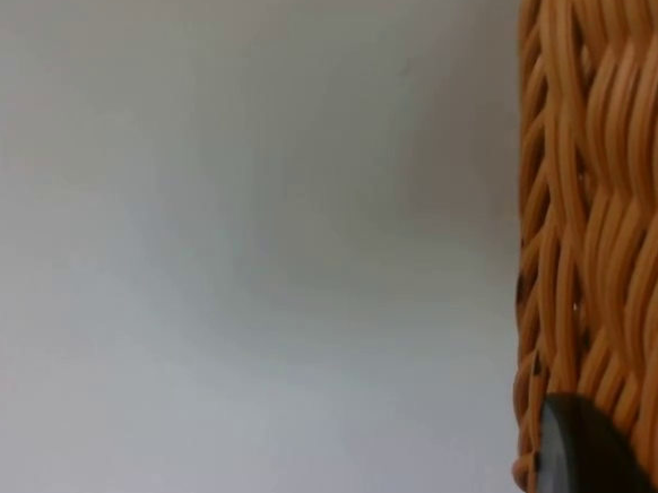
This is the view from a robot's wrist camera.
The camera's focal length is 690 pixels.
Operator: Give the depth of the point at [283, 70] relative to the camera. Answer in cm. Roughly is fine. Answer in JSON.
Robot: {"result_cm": 21}
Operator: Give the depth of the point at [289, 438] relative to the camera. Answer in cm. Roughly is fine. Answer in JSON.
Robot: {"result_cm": 23}
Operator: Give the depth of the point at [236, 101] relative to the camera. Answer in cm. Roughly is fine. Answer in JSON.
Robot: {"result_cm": 21}
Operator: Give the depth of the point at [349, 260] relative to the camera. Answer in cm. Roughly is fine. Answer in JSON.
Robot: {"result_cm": 23}
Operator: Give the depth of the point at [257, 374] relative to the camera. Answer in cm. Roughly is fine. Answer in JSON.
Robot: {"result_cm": 22}
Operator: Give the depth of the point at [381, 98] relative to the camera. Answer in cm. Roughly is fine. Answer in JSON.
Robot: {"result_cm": 23}
